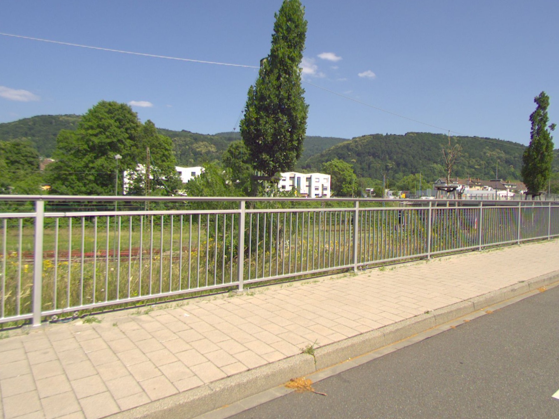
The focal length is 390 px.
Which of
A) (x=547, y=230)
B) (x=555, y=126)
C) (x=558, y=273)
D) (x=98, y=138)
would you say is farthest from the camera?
(x=98, y=138)

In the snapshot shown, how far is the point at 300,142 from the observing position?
8.33 metres

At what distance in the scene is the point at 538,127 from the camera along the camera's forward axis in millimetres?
16533

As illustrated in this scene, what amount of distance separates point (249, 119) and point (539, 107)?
14.9m

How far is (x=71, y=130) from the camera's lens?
7864 centimetres

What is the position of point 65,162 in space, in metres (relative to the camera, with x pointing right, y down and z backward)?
(-41.14, -8.73, -74.80)

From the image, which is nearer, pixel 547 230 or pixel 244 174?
pixel 244 174

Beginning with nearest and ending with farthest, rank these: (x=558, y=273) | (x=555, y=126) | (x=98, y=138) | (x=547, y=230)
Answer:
(x=558, y=273)
(x=547, y=230)
(x=555, y=126)
(x=98, y=138)

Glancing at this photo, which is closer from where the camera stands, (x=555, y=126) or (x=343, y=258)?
(x=343, y=258)

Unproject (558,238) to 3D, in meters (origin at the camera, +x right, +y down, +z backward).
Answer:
(9.54, 0.95, -12.99)

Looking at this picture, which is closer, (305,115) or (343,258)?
(343,258)

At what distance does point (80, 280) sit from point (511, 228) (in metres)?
33.3

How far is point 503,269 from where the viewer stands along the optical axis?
291 inches

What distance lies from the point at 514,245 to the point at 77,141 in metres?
80.6

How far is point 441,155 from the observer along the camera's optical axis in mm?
12509

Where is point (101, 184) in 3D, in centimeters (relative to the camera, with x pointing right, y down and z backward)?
(-3592, -488, -7840)

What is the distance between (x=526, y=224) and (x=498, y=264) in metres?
4.72

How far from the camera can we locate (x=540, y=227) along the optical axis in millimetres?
12433

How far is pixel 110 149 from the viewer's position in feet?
258

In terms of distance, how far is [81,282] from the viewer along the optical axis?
32.7 meters

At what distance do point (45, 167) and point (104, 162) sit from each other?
12605mm

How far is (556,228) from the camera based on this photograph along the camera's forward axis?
43.7ft

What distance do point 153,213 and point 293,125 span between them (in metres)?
4.12
